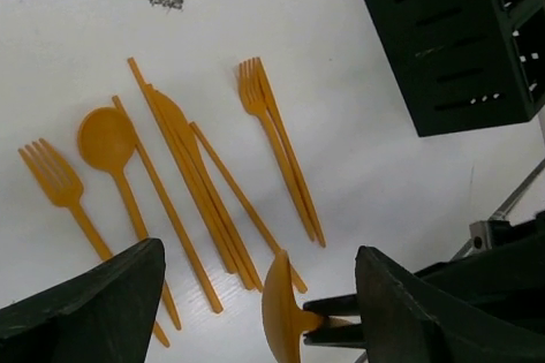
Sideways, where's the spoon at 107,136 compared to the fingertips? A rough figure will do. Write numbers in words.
Left: one hundred twelve millimetres
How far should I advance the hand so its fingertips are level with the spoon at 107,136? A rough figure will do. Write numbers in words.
One hundred fifty-two millimetres
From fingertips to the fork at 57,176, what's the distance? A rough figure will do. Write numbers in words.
Two hundred nine millimetres
